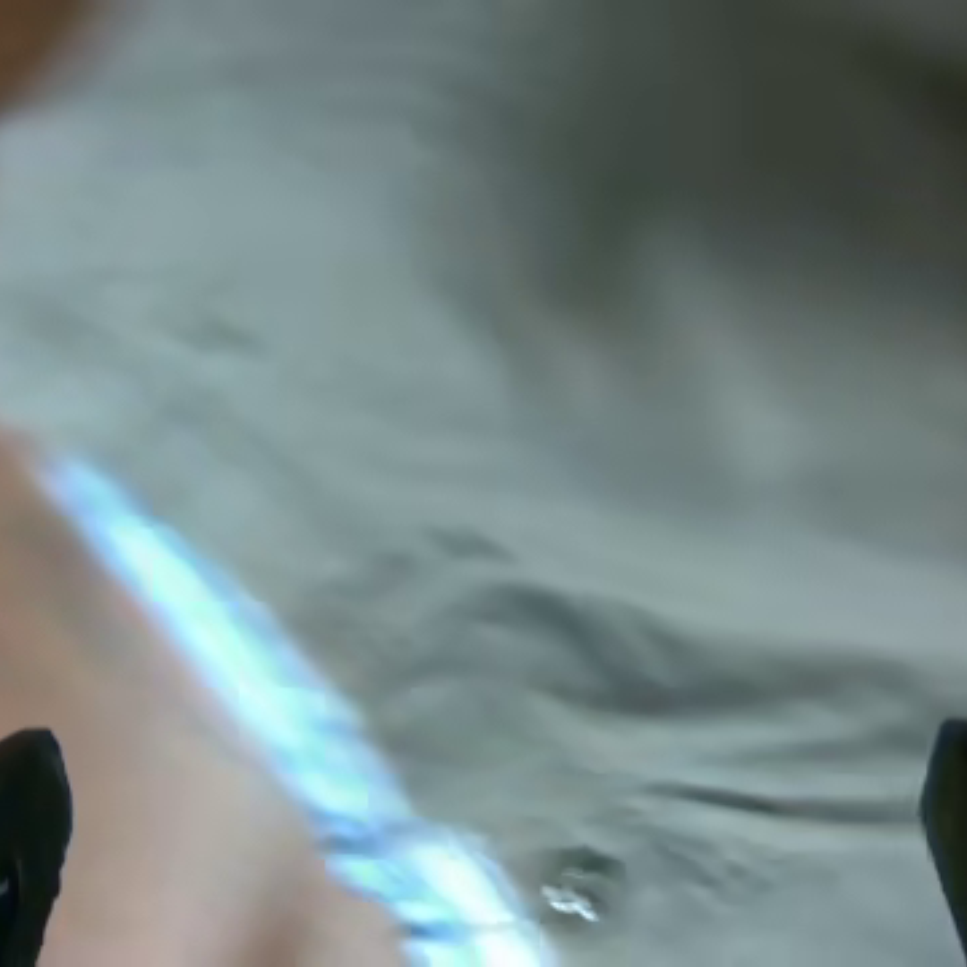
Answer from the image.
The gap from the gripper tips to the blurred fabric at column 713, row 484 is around 105mm.
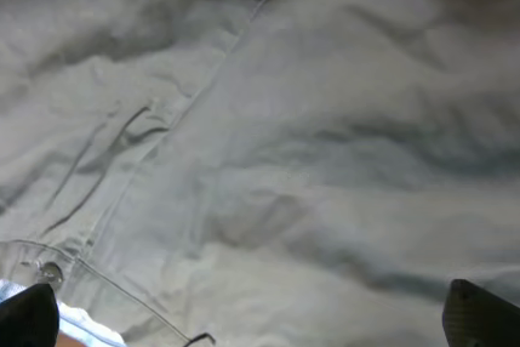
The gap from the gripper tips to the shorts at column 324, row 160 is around 144mm.
